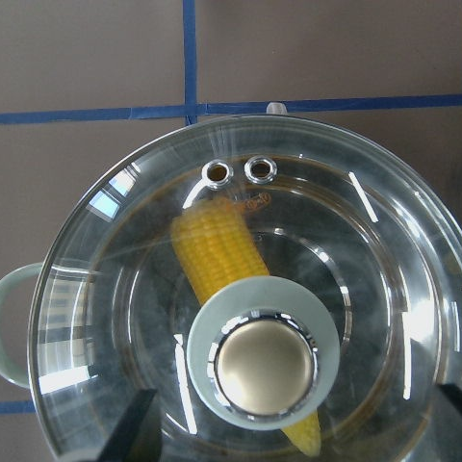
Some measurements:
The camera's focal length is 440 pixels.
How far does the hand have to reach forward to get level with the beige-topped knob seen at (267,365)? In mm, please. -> 7 mm along the approach axis.
